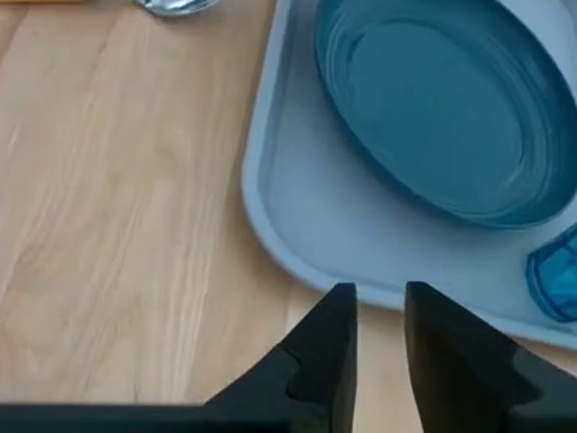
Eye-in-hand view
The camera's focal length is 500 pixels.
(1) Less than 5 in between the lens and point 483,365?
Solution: Yep.
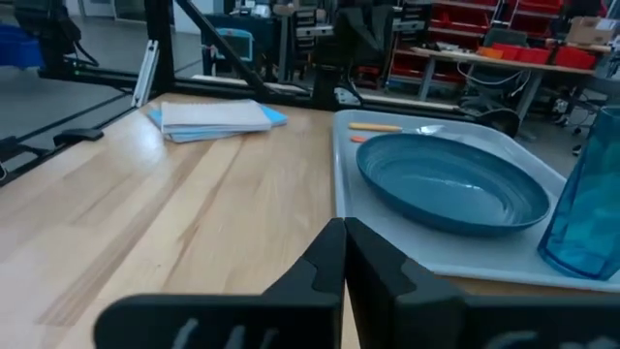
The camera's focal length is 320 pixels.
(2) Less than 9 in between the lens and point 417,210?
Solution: Nope.
